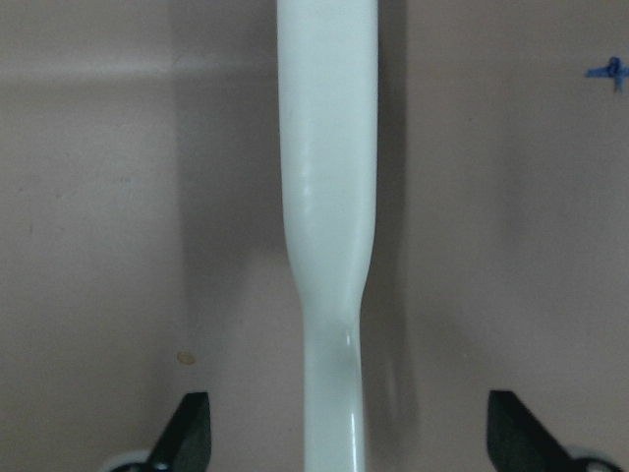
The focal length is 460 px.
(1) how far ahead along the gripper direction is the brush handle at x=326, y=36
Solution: Approx. 1.2 inches.
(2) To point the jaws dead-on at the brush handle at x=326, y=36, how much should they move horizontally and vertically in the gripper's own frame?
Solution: Left: 0.4 inches; up: 5.2 inches.
